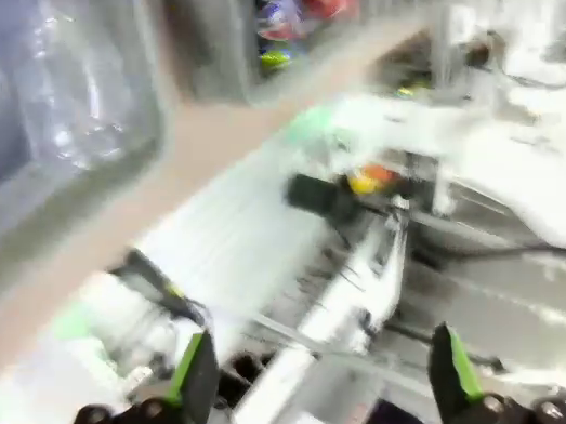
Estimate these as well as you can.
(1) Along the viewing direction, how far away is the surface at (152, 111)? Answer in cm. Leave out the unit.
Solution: 27.0
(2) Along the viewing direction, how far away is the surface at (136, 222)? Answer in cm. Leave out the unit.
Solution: 36.9
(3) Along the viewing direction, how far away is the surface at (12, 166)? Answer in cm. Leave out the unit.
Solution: 23.9
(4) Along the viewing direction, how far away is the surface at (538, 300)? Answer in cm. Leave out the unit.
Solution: 281.6
